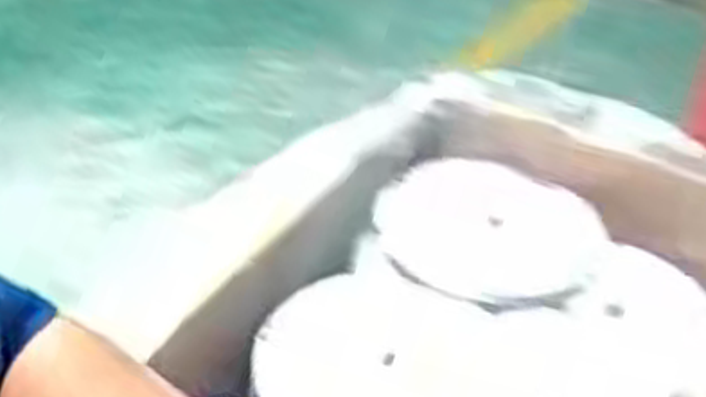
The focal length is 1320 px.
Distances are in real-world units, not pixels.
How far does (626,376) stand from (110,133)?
1.770 metres

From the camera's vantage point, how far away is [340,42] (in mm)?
2742

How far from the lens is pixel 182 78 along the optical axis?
2.467 m

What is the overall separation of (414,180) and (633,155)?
0.143 meters

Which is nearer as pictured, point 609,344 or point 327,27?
point 609,344

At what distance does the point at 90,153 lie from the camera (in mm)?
2415

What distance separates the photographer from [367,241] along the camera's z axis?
800 mm

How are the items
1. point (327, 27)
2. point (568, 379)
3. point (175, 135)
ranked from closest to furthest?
1. point (568, 379)
2. point (175, 135)
3. point (327, 27)

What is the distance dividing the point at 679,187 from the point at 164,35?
1995mm

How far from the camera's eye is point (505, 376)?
721mm

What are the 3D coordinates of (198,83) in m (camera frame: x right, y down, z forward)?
(-0.278, -0.207, 2.442)

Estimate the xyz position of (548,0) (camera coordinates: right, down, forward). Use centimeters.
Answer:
(39.9, -40.4, 269.6)

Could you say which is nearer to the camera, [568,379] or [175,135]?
[568,379]

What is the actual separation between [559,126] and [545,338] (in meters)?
0.168

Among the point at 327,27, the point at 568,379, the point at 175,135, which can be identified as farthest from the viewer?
the point at 327,27

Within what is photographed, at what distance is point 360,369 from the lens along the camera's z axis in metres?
0.728

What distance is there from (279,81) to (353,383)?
175.8cm

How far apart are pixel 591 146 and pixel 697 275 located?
0.110 meters

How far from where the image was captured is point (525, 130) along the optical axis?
33.94 inches

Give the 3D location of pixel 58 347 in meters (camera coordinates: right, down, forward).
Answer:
(-0.082, 0.042, 0.379)

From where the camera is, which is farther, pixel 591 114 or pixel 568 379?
pixel 591 114

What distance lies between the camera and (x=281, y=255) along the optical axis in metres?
0.800

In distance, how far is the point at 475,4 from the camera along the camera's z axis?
275.5cm
